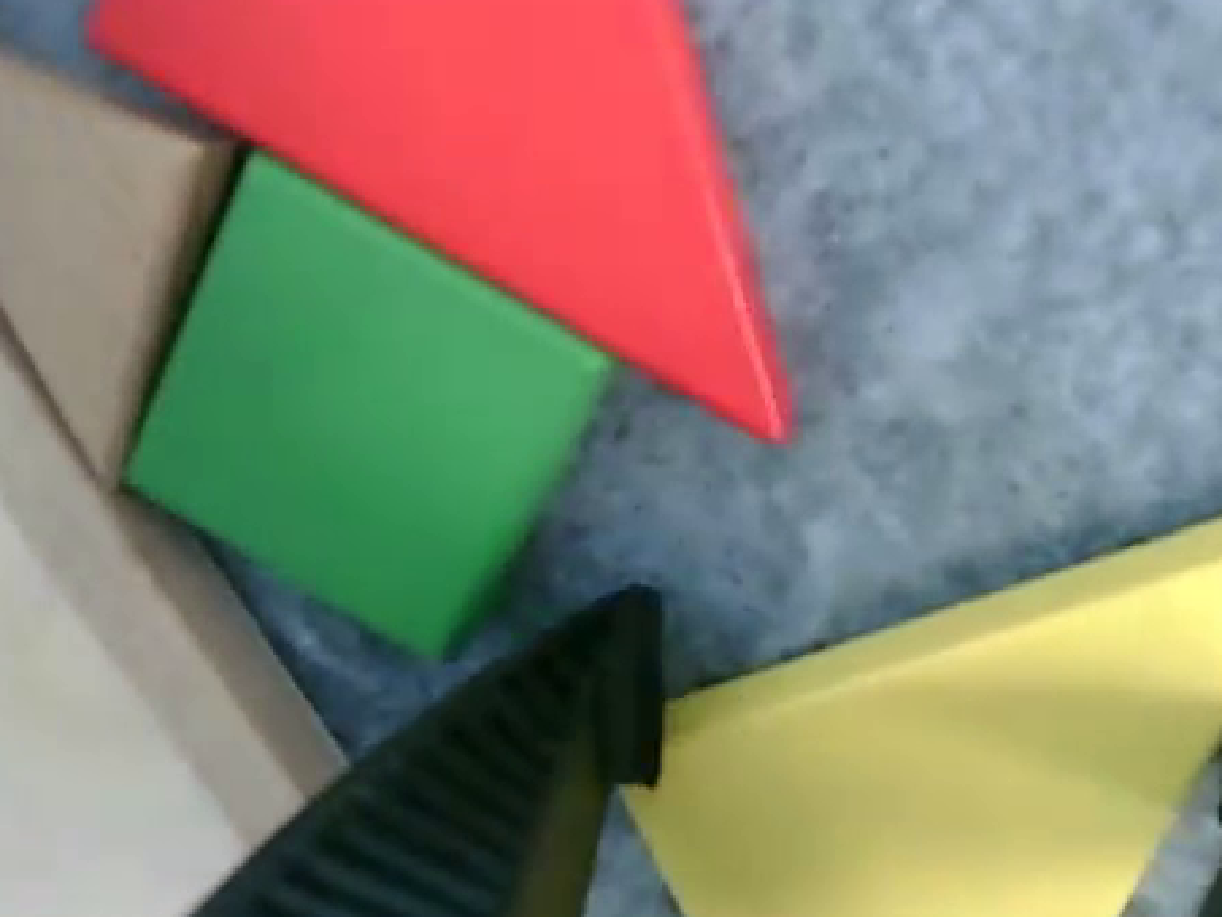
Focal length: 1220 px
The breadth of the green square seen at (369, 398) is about 0.04 metres.
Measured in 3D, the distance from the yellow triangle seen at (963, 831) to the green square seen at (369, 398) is 0.07 metres.
